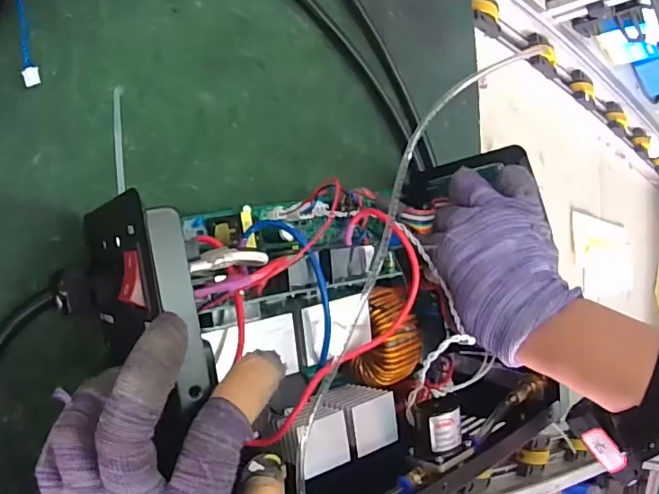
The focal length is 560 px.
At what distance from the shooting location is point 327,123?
0.423 metres

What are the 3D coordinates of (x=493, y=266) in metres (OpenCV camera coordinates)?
(0.103, 0.011, 0.333)

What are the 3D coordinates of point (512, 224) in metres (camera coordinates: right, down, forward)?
(0.119, -0.015, 0.343)

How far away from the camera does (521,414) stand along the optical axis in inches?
15.03

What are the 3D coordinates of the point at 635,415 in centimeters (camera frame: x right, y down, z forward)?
(19.1, 9.4, 28.6)

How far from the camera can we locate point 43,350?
0.276 metres

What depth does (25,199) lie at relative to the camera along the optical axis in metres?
0.282

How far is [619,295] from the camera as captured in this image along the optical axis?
99.9 cm

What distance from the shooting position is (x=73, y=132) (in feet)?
0.976

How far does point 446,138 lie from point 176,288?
372 millimetres

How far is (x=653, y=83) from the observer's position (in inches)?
41.15

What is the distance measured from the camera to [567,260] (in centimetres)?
83.5

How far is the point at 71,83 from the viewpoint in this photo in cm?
29.9
